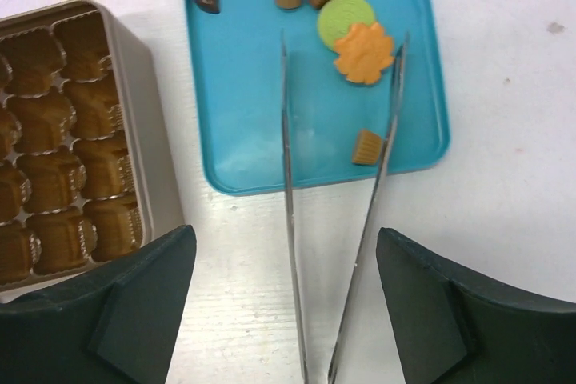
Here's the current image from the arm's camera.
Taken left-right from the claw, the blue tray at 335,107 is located 4cm right.
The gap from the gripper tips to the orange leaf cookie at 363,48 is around 17cm.
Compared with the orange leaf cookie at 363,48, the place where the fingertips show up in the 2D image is lower.
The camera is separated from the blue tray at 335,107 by 27cm.
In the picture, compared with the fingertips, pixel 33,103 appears higher.
